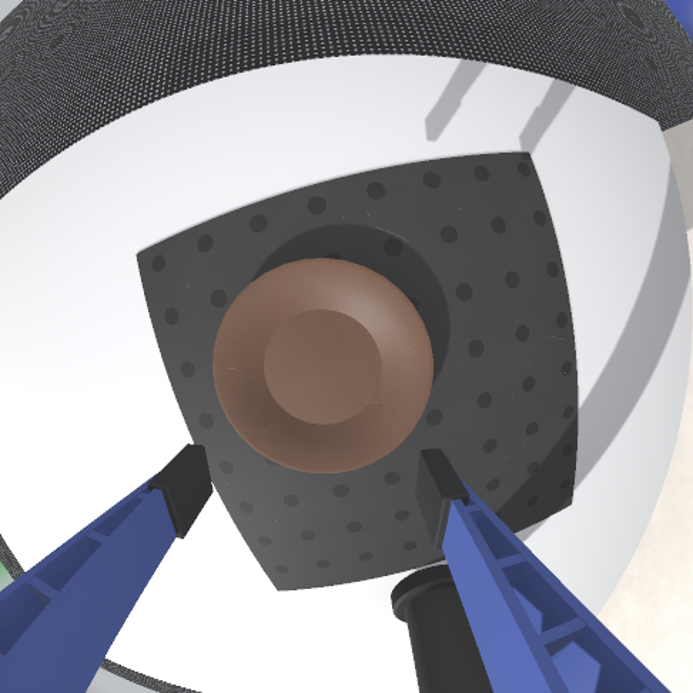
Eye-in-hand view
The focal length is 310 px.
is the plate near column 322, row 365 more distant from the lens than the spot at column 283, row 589 no
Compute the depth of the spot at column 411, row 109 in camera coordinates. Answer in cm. Roughly 18.1 cm.
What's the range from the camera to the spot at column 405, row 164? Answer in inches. Looks like 7.4 in.
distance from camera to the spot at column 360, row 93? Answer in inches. Its depth is about 7.0 in.
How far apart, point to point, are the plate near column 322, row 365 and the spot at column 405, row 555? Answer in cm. Straight line: 19.5 cm.
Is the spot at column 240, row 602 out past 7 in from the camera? yes
